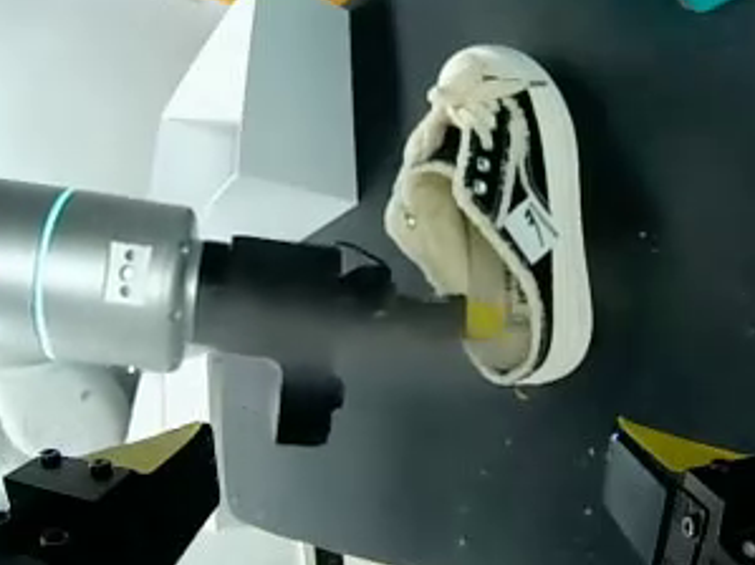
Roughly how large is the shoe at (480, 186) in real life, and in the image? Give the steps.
Physical size ≈ 22.6 cm
Edge pixels: (468, 50), (499, 381)
Apparent size = √((499 - 468)² + (381 - 50)²) = 332 px
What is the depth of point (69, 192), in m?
0.242
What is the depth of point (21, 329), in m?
0.221
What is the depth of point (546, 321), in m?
0.311
